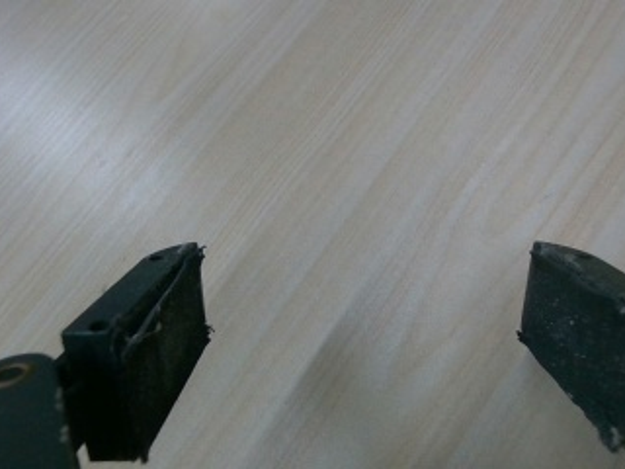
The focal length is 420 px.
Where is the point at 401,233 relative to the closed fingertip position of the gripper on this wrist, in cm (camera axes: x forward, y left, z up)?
(1.8, -1.3, 0.7)

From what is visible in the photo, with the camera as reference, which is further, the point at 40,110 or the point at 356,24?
the point at 40,110

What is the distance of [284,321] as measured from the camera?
132 millimetres

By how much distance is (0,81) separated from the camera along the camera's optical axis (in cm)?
29.9

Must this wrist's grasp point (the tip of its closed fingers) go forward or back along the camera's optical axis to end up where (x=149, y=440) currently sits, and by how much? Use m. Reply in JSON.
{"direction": "back", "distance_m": 0.040}

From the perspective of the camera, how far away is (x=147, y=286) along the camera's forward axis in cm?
7.7

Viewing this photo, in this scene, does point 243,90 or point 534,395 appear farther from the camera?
point 243,90

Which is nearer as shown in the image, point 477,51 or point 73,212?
point 477,51

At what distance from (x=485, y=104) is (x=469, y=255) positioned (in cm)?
5.5

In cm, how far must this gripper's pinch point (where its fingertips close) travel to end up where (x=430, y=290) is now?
2.2

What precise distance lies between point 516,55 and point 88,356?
0.503 feet

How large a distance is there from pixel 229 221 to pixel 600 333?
122 millimetres

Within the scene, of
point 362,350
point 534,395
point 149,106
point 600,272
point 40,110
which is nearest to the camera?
point 600,272

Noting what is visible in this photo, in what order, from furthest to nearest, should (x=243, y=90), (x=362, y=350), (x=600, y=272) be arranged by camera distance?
(x=243, y=90), (x=362, y=350), (x=600, y=272)

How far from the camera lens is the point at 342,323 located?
124 mm

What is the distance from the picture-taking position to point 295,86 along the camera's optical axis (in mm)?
179

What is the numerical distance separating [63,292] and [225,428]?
0.327 feet

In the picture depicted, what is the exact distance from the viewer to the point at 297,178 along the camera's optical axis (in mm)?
156

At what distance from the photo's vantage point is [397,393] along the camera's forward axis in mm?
110

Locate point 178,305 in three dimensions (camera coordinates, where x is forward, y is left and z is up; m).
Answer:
(0.084, 0.026, -0.014)

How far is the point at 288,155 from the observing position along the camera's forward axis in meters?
0.16

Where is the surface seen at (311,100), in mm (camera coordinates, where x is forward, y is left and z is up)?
(172, 0, 54)

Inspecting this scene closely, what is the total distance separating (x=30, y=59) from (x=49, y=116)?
0.08 meters

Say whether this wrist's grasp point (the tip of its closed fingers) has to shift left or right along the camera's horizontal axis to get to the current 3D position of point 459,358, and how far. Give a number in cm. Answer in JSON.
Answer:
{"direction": "right", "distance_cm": 2.3}

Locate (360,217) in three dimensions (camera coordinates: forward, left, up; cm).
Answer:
(13.8, -1.6, 0.5)

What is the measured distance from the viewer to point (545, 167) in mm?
121

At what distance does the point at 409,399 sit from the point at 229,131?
129mm
